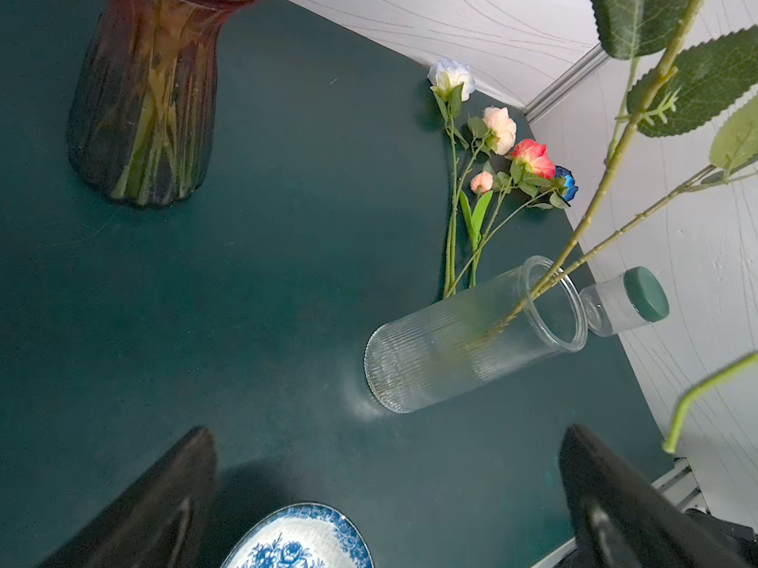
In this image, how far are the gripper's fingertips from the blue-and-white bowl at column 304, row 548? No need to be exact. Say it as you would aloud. Two hundred forty-seven millimetres
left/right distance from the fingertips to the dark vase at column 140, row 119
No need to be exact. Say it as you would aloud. Left: one hundred seventy-three millimetres
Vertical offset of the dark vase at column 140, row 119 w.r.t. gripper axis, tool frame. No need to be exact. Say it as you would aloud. Up: thirty-five millimetres
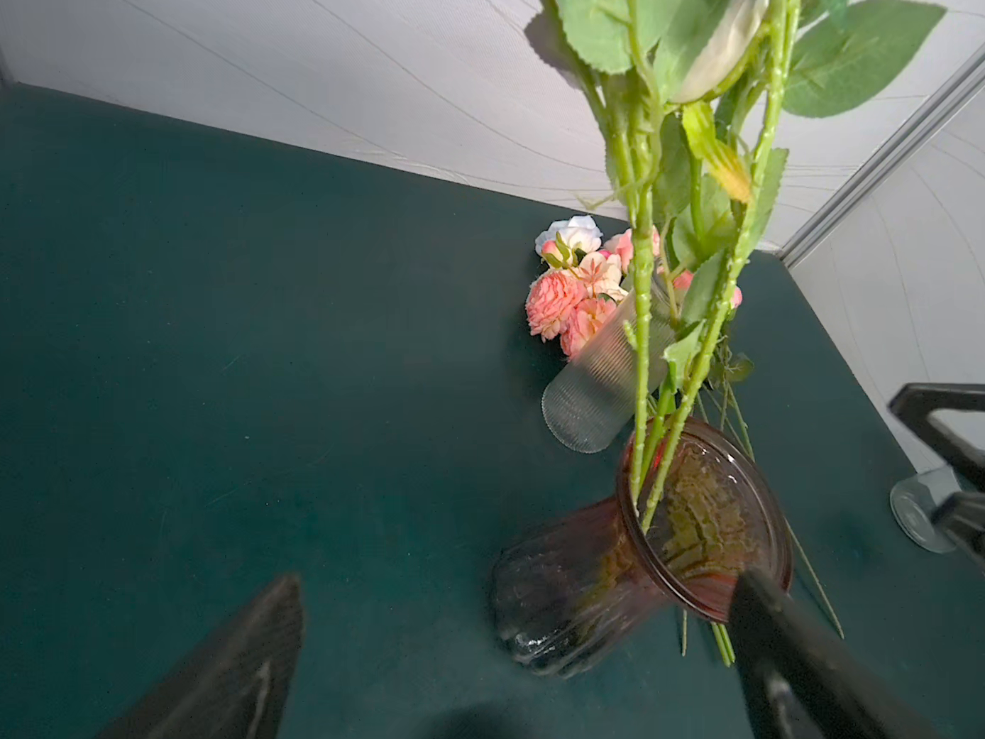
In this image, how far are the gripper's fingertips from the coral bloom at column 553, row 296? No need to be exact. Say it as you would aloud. Four hundred twenty-seven millimetres
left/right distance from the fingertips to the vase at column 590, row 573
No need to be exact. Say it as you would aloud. Right: forty-four millimetres
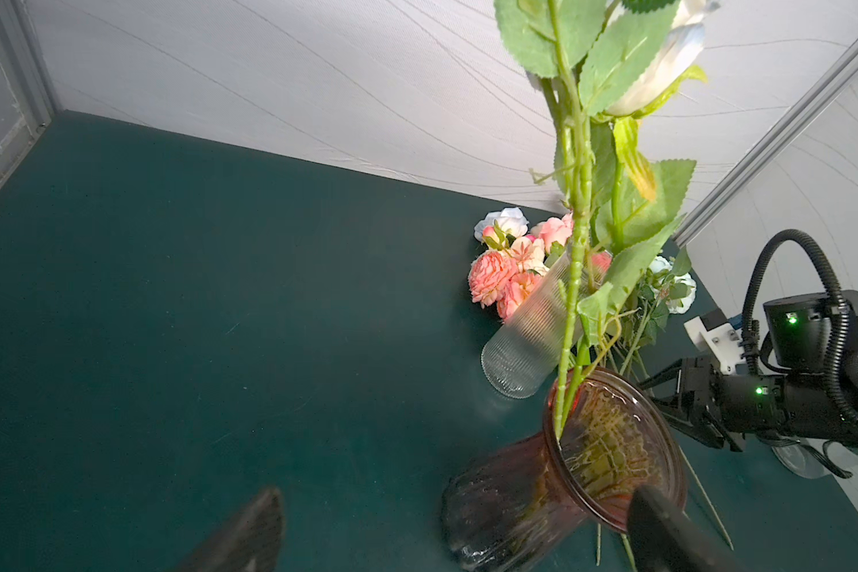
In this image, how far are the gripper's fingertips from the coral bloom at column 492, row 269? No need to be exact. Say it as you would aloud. Four hundred twenty-eight millimetres
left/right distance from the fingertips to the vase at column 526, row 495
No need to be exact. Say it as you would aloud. Right: fifty-one millimetres
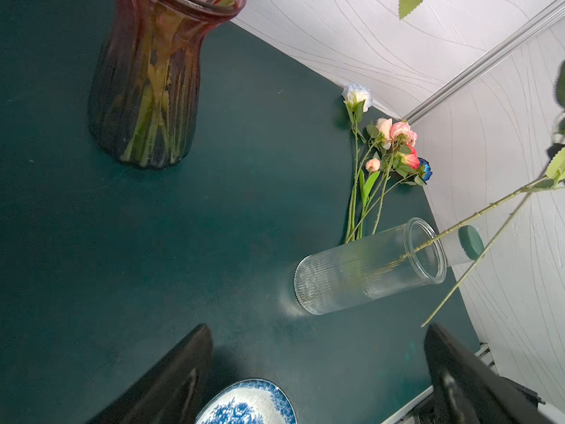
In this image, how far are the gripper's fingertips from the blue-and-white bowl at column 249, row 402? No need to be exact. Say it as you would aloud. Two hundred twenty-five millimetres
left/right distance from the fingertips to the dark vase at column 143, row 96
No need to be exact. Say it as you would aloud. Left: one hundred sixty-four millimetres
